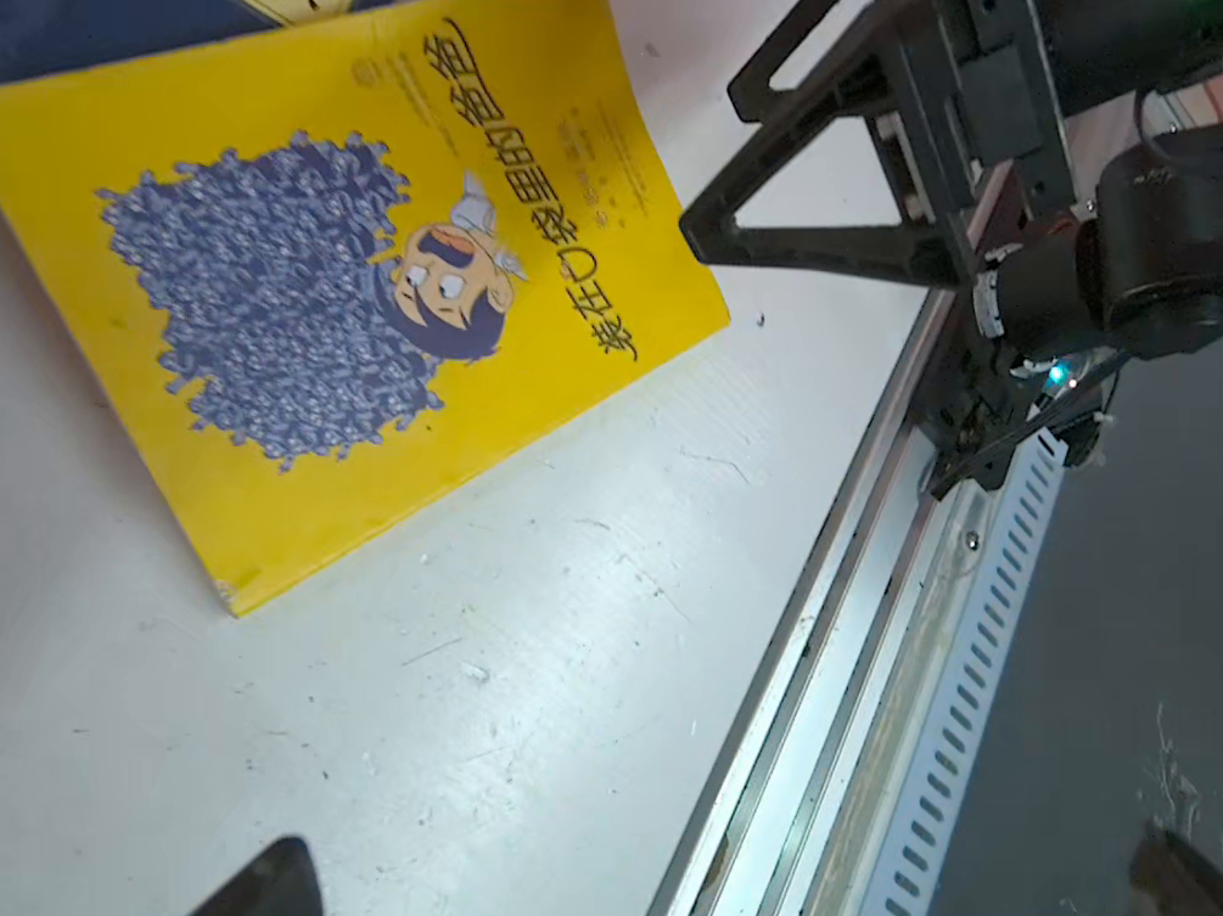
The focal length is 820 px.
> With sorted(objs, key=lambda o: -o.x), would the yellow book appear before or after a detection at the image's centre column?
1: after
2: before
1
> If the left half of the photo were blacked out, could you still see the yellow book?
1: no
2: yes
1
